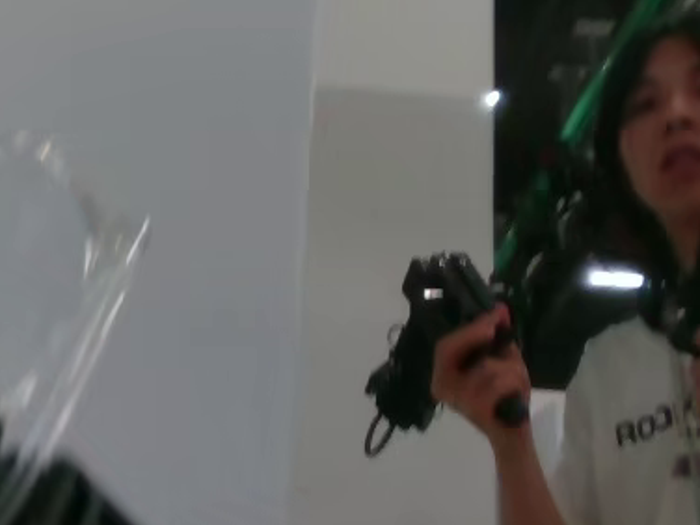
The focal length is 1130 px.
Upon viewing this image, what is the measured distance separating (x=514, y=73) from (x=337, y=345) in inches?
161.40

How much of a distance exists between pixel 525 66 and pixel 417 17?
3623mm

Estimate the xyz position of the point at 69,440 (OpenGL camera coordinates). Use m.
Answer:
(-0.196, -0.124, -0.791)

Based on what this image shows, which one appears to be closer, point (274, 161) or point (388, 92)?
point (274, 161)

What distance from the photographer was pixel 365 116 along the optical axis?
217.2cm

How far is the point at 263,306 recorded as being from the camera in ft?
2.765

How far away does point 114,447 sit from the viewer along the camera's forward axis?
79.3 centimetres

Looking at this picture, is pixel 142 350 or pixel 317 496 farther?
pixel 317 496

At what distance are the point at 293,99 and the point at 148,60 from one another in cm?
12.1

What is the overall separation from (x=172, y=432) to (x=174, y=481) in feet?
0.111

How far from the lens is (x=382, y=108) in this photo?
7.160 feet

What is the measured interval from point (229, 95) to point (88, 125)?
0.375 feet

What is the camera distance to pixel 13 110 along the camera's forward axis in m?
0.871

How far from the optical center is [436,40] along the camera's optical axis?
7.386 feet

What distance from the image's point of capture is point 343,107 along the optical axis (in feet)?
7.130

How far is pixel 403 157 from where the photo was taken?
7.060 ft

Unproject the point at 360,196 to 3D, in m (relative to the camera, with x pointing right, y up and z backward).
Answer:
(0.019, 0.124, -2.113)

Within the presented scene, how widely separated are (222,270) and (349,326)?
1.181m

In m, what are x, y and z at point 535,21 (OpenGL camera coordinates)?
(0.885, 1.158, -5.459)

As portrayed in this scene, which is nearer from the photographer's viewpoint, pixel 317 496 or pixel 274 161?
pixel 274 161

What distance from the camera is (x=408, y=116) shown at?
2.183m
